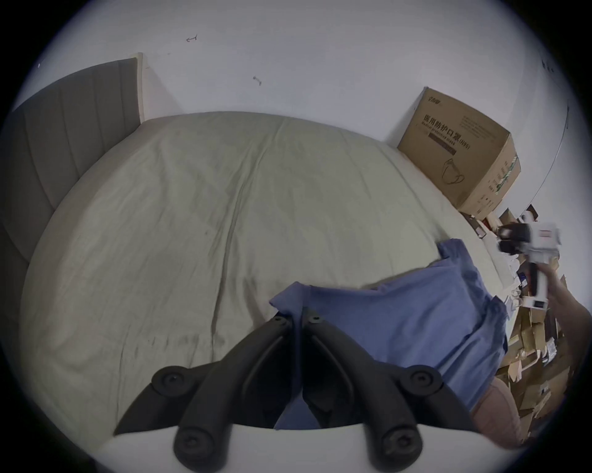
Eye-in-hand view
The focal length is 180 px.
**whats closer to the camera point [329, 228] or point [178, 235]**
point [178, 235]

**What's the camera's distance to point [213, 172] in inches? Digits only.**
12.1

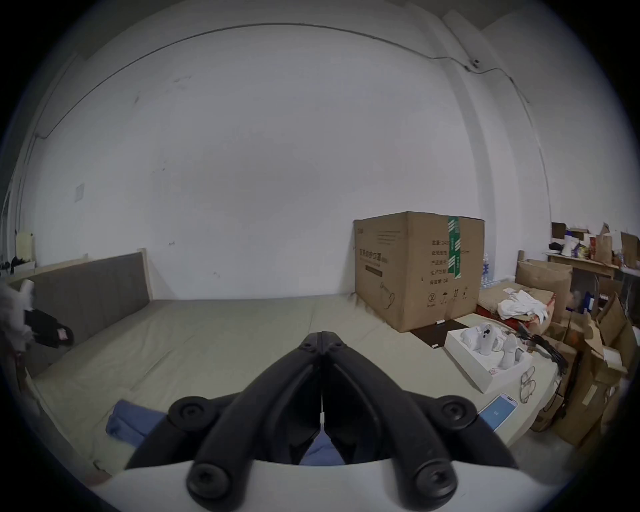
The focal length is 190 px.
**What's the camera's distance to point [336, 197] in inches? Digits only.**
46.4

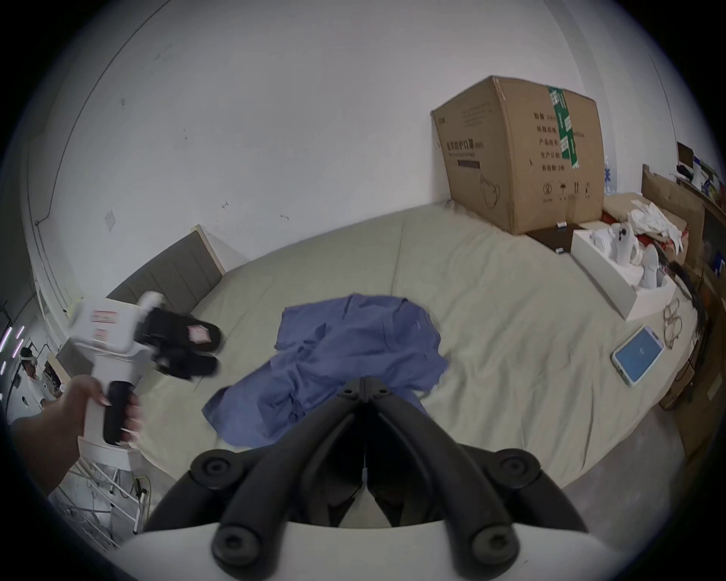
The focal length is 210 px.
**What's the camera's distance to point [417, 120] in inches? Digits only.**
32.6

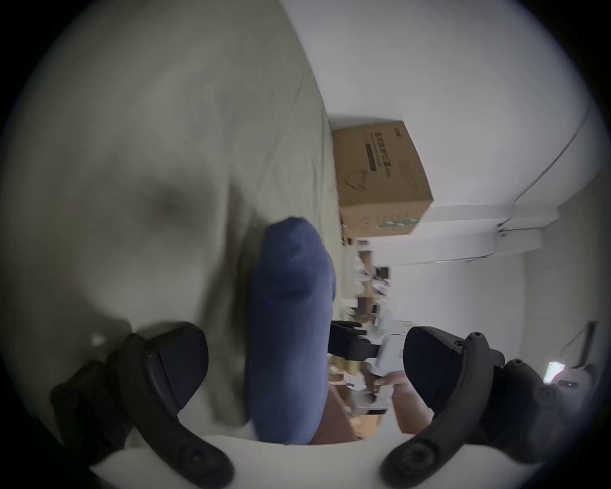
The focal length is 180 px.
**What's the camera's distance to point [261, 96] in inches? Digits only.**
6.0

